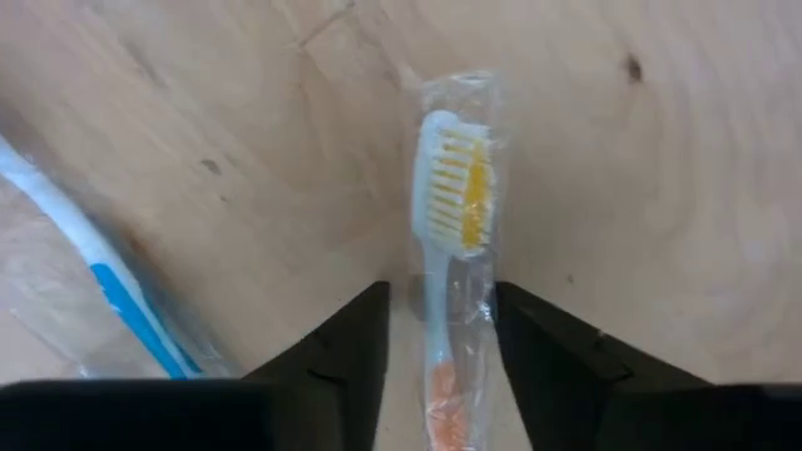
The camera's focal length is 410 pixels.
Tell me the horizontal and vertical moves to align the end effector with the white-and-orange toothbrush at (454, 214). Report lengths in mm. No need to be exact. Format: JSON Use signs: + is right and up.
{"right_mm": 1, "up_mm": 27}

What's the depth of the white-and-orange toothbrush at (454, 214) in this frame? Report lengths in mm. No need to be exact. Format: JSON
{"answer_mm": 90}

